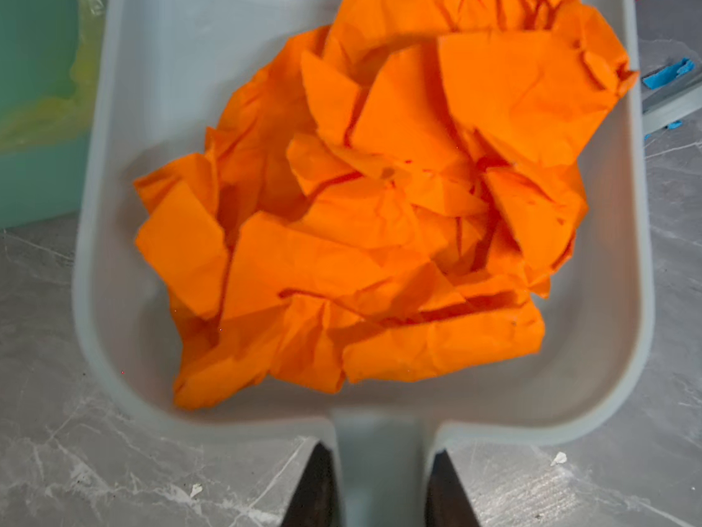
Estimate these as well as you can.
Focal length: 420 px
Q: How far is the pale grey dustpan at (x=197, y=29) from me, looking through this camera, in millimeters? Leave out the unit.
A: 112
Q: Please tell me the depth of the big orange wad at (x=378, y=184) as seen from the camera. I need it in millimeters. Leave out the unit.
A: 90
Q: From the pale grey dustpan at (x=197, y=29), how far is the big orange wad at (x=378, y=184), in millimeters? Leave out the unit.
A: 68
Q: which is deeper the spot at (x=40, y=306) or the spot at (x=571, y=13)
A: spot at (x=40, y=306)
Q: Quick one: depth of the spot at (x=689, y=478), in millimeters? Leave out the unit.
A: 308
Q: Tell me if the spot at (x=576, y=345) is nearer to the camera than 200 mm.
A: yes
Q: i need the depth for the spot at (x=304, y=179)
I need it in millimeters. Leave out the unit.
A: 89
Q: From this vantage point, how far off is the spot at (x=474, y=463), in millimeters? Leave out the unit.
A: 300
